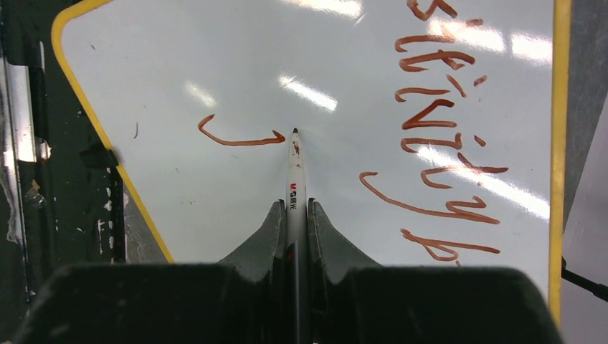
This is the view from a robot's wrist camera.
(1) What is the distance between the surface at (278, 267) and the surface at (247, 161), measured point to point (meters)? No need to be exact. Answer in a sentence.
Solution: distance from the surface at (278, 267) to the surface at (247, 161) is roughly 0.13 meters
(2) In this photo, does the surface at (99, 116) lie less than 0.4 meters from the point the shot was taken from? Return a boolean.
Solution: true
(3) Find the depth of the surface at (152, 135). Answer in meters. No need to be exact. Answer in a sentence.
Solution: In this image, the depth of the surface at (152, 135) is roughly 0.21 meters.
(4) Please compute the straight-line distance between the surface at (99, 116) and the surface at (370, 15). Answer in meters. No need to be exact. Answer in a sentence.
Solution: distance from the surface at (99, 116) to the surface at (370, 15) is roughly 0.19 meters
(5) the depth at the surface at (278, 267) (meters)? No need to be exact. Answer in a sentence.
Solution: Relative to the camera, the surface at (278, 267) sits at a depth of 0.07 meters.
(6) Which of the surface at (345, 120) or the surface at (247, 161) is the shorter distance from the camera? Answer in a sentence.
Solution: Between the surface at (247, 161) and the surface at (345, 120), the nearer to the camera turns out to be the surface at (345, 120).
